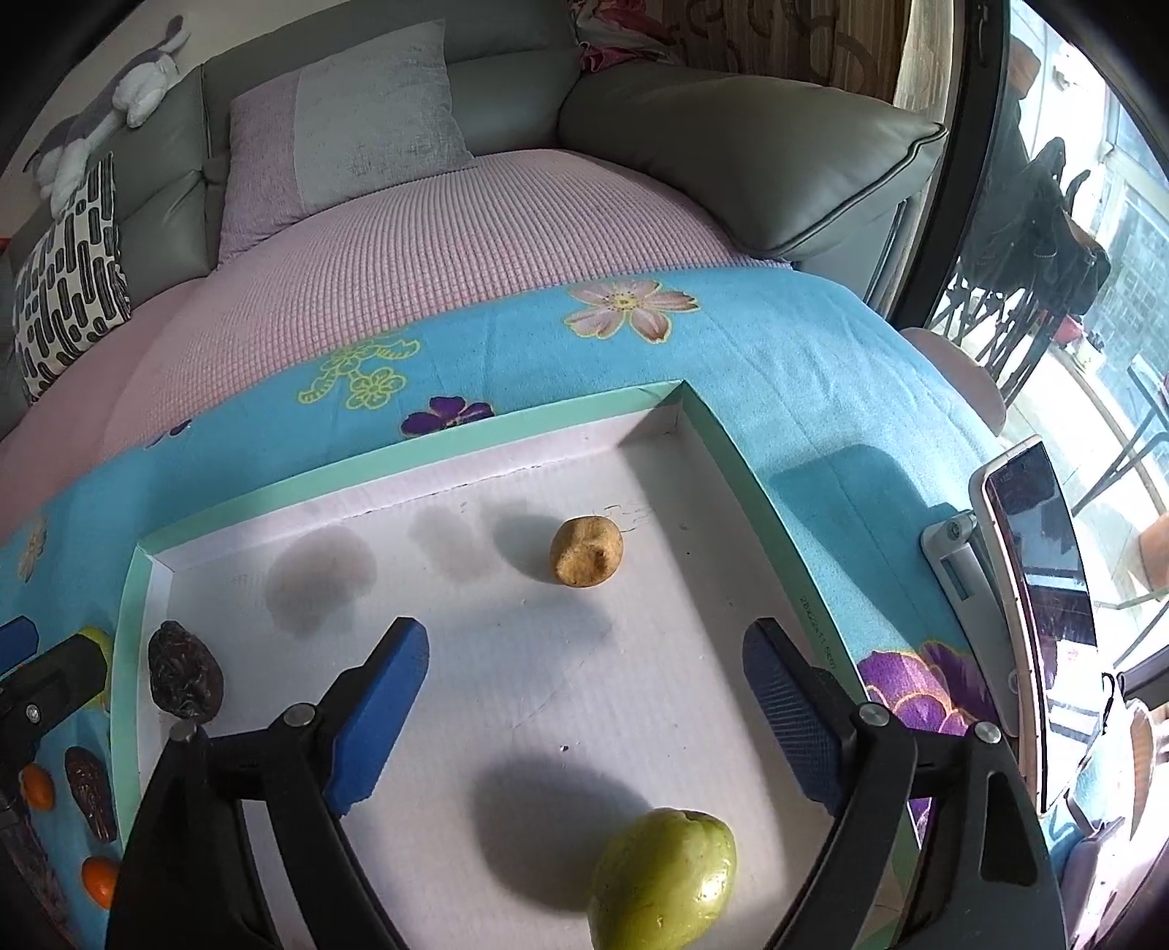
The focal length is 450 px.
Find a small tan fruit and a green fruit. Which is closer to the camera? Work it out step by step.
Small tan fruit: at (585, 550), depth ≈ 15.2 cm
Green fruit: at (662, 881), depth ≈ 7.8 cm
Compare the depths: 7.8 < 15.2
Closer to the camera: green fruit
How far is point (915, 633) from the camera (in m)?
0.140
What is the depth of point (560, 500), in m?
0.185
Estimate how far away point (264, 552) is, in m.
0.174
